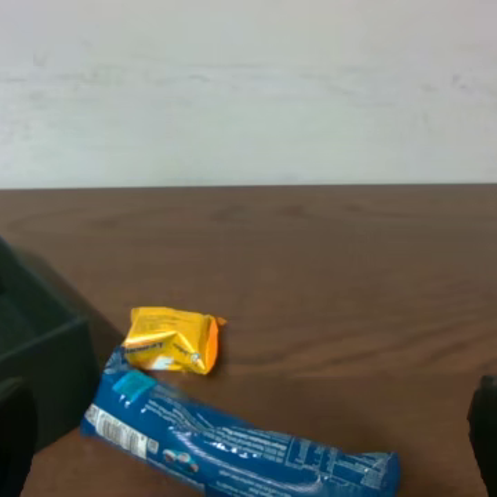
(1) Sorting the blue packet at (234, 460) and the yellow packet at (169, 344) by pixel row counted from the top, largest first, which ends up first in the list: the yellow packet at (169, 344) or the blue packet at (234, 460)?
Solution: the blue packet
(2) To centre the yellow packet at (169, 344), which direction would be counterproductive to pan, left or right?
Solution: right
